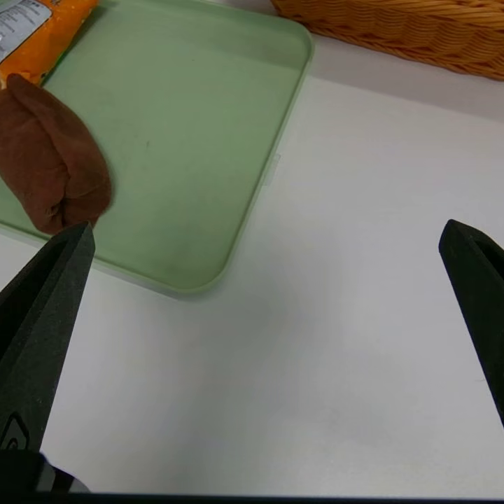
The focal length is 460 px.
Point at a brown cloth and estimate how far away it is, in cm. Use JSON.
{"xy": [37, 138], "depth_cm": 32.1}
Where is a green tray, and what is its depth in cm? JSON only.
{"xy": [177, 75], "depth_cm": 40.9}
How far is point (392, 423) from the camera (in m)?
0.30
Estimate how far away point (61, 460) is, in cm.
31.7
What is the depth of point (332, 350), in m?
0.32
